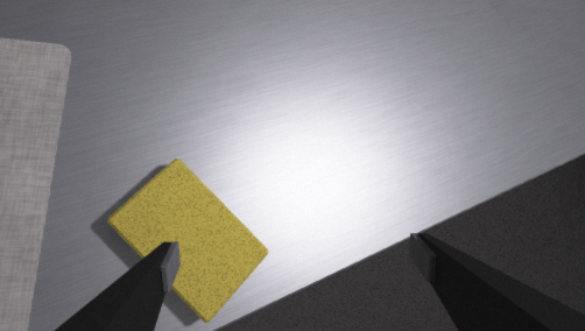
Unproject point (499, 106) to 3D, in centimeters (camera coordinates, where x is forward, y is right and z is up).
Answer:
(40.2, 22.6, 6.7)

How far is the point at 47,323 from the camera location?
0.785 feet

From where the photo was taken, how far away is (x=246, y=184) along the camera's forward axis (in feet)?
0.977

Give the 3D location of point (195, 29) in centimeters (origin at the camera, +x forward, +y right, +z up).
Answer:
(30.7, -8.9, 12.4)

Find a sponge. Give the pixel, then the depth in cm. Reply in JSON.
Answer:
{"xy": [198, 233], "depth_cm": 25.6}

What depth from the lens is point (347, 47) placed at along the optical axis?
35.5 cm

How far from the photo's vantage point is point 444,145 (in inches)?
14.52

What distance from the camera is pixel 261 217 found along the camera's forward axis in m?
0.297

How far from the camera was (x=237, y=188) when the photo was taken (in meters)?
0.295

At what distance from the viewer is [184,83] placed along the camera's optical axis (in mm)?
296

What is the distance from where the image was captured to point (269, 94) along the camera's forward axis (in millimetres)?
319
